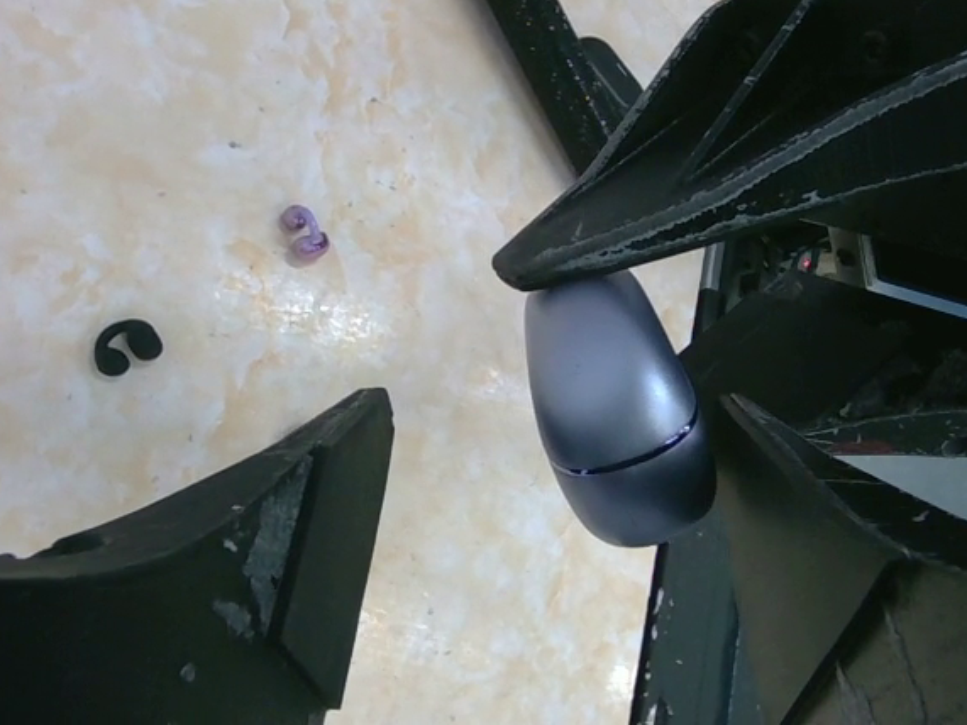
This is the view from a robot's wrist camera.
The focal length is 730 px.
How far ahead along the tool axis is the lilac earbud near (297,217) from the TCP?

Estimated 7.6 inches.

Relative to the hand, does the lilac earbud near (297,217) fall on the left or right?

Left, that's it.

